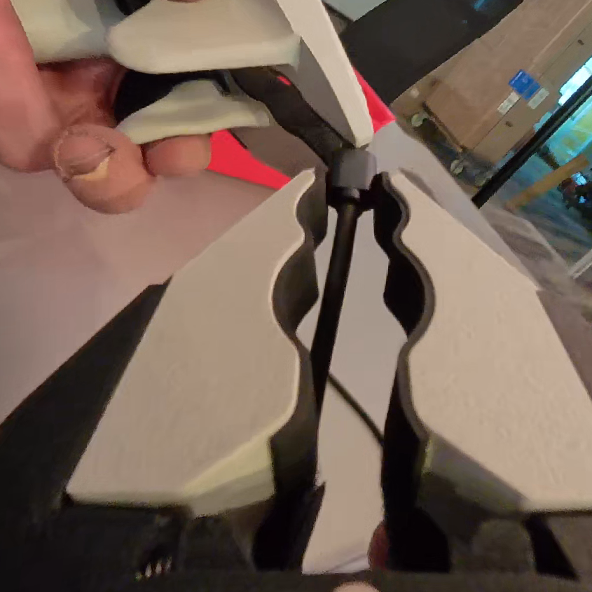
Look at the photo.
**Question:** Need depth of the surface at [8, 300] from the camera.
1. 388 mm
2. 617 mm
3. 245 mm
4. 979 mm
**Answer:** 3

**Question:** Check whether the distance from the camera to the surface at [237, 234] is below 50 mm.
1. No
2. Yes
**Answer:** 1

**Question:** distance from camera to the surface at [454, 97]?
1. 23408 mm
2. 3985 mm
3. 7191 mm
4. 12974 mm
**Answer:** 2

